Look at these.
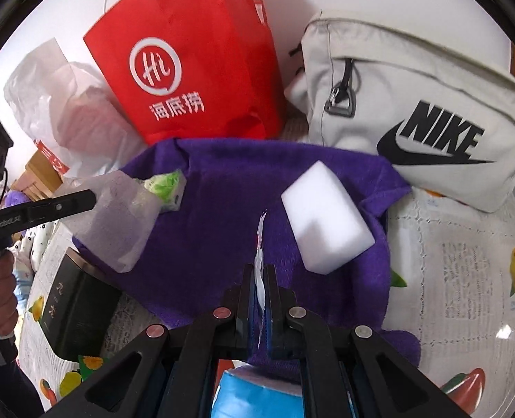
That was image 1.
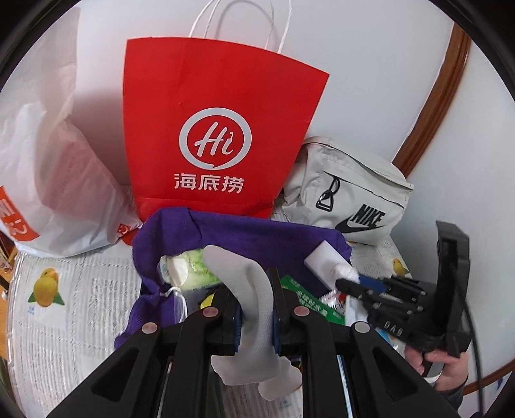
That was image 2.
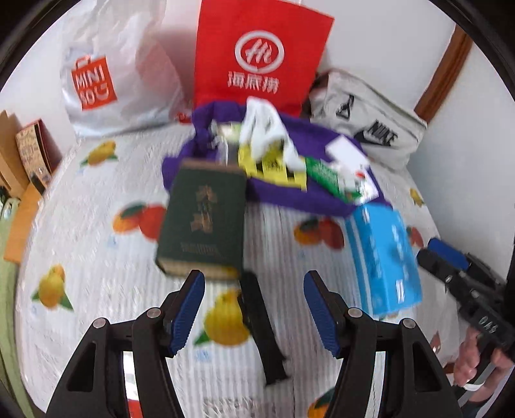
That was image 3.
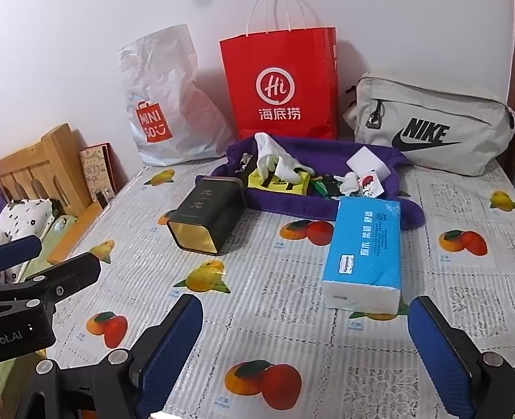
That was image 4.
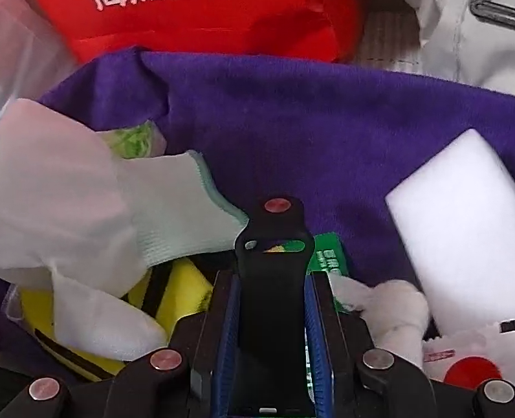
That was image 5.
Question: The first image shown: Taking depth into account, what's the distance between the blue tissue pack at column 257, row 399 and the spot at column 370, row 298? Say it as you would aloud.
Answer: Four inches

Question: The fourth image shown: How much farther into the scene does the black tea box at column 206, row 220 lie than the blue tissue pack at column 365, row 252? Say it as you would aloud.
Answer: Four inches

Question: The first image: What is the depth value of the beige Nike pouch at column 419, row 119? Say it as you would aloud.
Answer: Six inches

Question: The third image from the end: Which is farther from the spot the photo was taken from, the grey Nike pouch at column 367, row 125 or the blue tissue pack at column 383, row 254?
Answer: The grey Nike pouch

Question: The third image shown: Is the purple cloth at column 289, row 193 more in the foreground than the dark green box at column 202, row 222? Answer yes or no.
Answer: No

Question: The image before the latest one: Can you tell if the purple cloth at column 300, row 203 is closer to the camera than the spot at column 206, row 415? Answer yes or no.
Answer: No

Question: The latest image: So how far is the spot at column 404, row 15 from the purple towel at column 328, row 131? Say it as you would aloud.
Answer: Five inches

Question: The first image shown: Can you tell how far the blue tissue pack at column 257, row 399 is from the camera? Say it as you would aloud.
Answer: Three inches

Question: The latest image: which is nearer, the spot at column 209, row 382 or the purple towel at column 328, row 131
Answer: The spot at column 209, row 382

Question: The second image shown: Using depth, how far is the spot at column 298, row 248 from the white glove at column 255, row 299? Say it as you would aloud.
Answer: Eleven inches

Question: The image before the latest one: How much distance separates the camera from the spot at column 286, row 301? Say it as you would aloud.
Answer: Fourteen inches

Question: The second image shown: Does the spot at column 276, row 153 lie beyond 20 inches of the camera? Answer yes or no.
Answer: No

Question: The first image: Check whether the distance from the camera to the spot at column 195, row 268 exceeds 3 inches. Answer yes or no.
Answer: Yes

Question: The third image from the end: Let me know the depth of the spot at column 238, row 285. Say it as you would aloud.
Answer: Eight inches

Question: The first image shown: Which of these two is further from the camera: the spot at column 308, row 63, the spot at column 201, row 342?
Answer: The spot at column 308, row 63

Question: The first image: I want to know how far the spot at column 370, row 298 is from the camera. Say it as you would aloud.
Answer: Five inches

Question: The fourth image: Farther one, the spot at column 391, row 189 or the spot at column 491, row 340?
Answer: The spot at column 391, row 189

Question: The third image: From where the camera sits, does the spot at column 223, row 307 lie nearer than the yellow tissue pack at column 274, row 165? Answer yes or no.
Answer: Yes

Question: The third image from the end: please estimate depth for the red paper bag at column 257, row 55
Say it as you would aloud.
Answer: Ten inches

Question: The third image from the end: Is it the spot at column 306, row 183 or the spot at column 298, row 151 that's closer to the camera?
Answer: The spot at column 306, row 183

